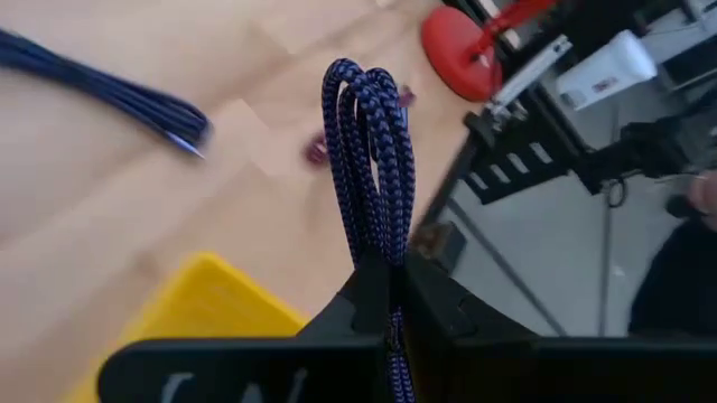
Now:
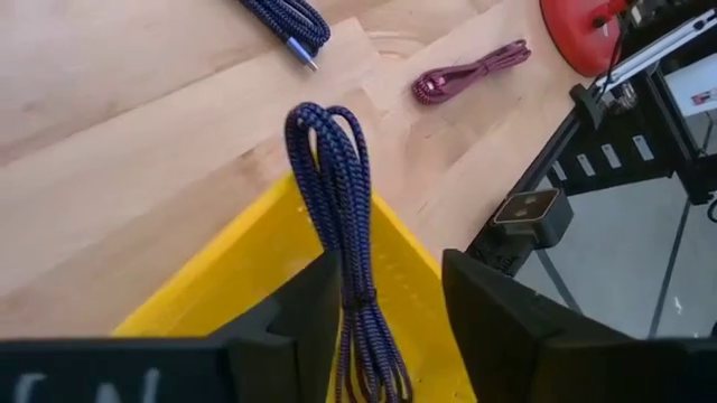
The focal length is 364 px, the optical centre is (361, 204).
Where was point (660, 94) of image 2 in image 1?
[545, 104]
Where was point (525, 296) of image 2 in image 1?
on the gripper
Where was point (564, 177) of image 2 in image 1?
[485, 186]
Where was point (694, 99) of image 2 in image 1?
[594, 87]
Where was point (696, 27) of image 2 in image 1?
[555, 50]
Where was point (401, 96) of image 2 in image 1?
[295, 161]
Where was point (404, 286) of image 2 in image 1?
hidden
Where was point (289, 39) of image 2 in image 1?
[168, 134]
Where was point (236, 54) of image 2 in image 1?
[122, 158]
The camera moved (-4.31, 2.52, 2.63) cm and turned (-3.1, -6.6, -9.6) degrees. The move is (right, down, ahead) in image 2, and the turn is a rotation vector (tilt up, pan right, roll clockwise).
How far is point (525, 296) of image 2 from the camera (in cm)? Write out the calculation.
Match in image 1: it moves with the camera, so can't triangulate
Depth ≈ 7.3 cm
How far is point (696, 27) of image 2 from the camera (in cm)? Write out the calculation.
Match in image 1: (555, 50)
Lens distortion: small
Without the rotation = (555, 50) rotated by (3.1, 6.6, 9.6) degrees = (646, 55)
Disparity in x = 646 - 696 = -50 px
Pixels from centre = 646 - 361 = 285 px
Depth = (focal length × move right - pixels from centre × move ahead) / disparity = (364 × (-4.31) - 285 × 2.63) / (-50) = (-1568.84 - 749.55) / (-50) = -2318.39 / (-50) = 46.4 cm
